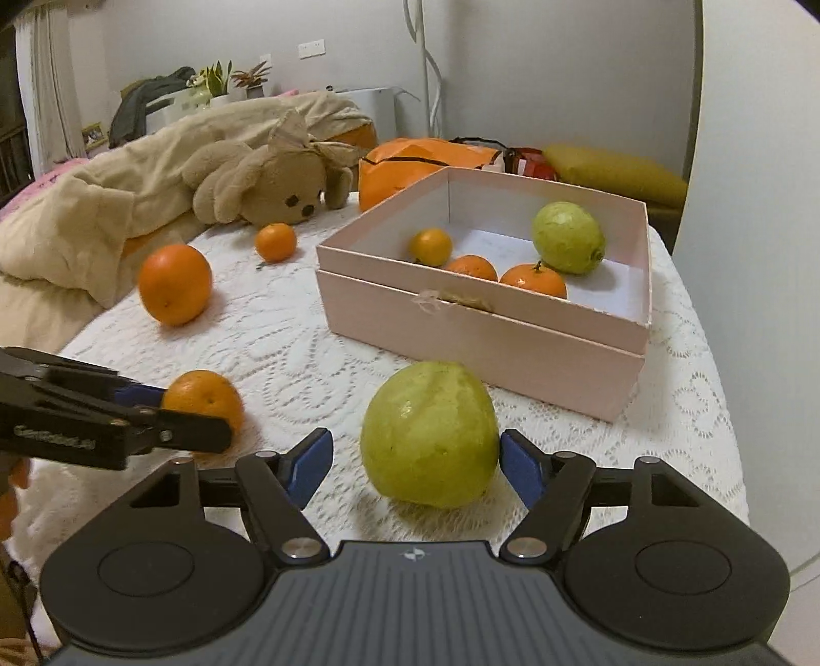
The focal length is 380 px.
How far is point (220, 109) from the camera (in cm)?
51.7
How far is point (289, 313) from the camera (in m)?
0.29
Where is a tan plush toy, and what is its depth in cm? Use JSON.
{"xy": [277, 181], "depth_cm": 38.1}
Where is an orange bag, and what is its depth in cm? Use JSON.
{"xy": [391, 167], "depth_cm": 38.4}
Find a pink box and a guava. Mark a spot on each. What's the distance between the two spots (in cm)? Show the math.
Pink box: pixel (576, 352), depth ≈ 17.4 cm
Guava: pixel (428, 442), depth ≈ 12.0 cm
Difference in the image plane ≈ 7.9 cm
Depth difference = 17.4 − 12.0 = 5.4 cm
Distance = √(difference in the image plane² + depth difference²) = √(7.9² + 5.4²) = 9.6 cm
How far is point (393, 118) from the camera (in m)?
1.64
